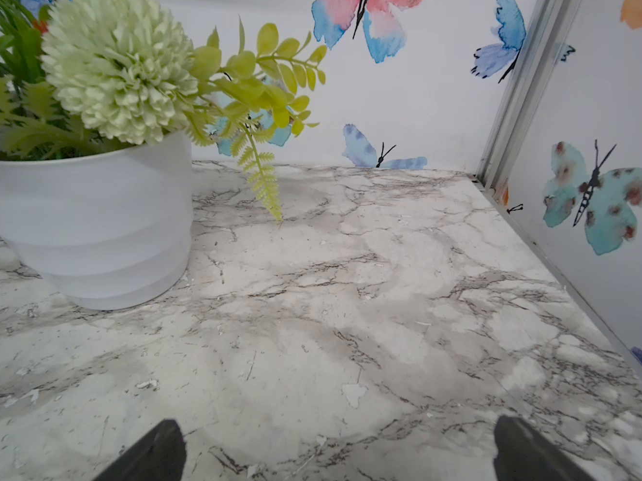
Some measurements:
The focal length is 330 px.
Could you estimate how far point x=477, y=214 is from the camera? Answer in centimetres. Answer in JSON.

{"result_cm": 39.2}

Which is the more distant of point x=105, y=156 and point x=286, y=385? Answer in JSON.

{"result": "point x=286, y=385"}

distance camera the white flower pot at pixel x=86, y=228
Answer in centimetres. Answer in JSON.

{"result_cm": 18.4}

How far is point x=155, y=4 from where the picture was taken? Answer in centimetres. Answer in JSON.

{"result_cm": 15.2}

